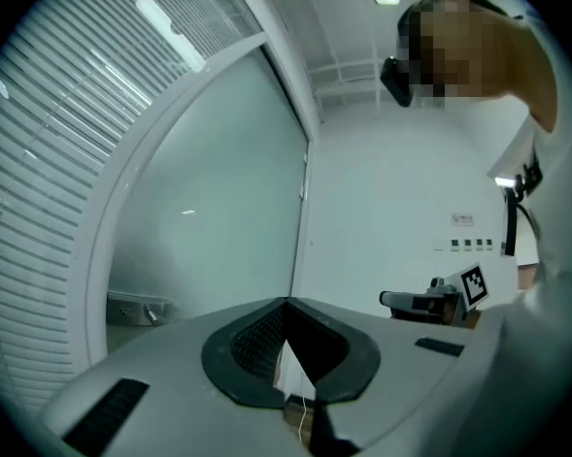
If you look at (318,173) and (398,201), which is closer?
(398,201)

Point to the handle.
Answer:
[129,310]

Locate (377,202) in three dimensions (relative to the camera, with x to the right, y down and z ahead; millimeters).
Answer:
(752, -216, 1094)

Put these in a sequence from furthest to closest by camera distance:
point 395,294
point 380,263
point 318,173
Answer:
point 318,173, point 380,263, point 395,294

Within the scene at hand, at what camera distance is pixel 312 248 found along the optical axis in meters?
1.16

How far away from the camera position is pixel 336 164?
1368 millimetres

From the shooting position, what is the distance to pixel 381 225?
1025mm

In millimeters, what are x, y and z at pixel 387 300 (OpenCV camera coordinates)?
(175, 122, 208)

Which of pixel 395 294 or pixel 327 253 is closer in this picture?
pixel 395 294

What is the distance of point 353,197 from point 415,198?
1.745ft

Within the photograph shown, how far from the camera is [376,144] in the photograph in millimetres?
1281

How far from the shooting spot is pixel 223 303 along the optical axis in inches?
18.93

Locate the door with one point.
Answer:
(212,206)

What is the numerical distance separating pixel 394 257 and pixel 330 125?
1685mm

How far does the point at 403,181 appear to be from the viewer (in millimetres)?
1058

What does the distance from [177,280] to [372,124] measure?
218.5 centimetres

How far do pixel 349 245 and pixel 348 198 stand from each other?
1.374 ft

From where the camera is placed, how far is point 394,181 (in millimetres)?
1089

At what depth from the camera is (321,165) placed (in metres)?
1.43
